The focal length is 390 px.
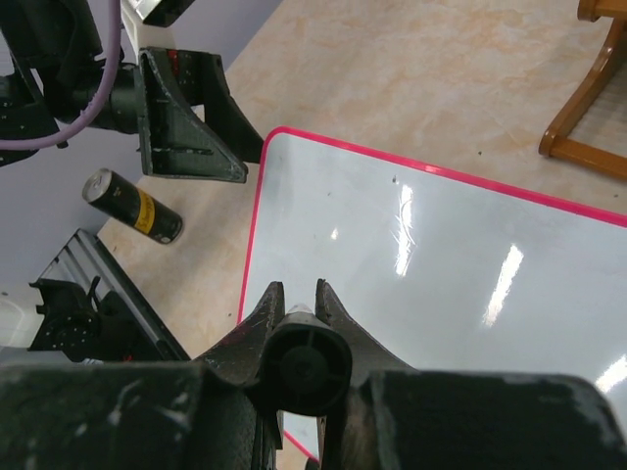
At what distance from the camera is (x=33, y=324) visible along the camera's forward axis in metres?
0.439

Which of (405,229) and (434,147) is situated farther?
(434,147)

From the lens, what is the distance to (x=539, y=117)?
17.25 inches

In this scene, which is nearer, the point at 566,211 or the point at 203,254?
the point at 566,211

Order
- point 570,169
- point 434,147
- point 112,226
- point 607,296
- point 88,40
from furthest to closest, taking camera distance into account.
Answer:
point 112,226, point 434,147, point 570,169, point 88,40, point 607,296

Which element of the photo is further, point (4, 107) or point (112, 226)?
point (112, 226)

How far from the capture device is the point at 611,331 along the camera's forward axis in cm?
20.4

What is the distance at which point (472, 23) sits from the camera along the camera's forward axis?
1.761ft

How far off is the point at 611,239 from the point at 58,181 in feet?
2.659

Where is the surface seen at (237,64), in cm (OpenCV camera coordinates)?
(-15.0, -34.5, 75.5)

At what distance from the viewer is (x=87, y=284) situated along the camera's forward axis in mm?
679

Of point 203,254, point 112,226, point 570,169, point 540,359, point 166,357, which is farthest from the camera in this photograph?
point 112,226

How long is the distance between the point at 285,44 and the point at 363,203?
0.533 m

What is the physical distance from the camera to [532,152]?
425 mm

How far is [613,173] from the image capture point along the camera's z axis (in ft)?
1.191

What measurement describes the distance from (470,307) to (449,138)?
288 millimetres

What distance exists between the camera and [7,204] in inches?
26.12

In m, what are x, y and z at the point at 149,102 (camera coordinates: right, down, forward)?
(-0.130, -0.108, 0.302)

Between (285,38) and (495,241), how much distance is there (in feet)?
2.072

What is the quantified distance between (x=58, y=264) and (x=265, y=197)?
59.0 centimetres

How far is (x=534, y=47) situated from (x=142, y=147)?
1.572 feet

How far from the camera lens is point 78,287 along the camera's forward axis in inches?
20.05

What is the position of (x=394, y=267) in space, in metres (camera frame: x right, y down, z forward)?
(0.062, 0.023, 0.295)
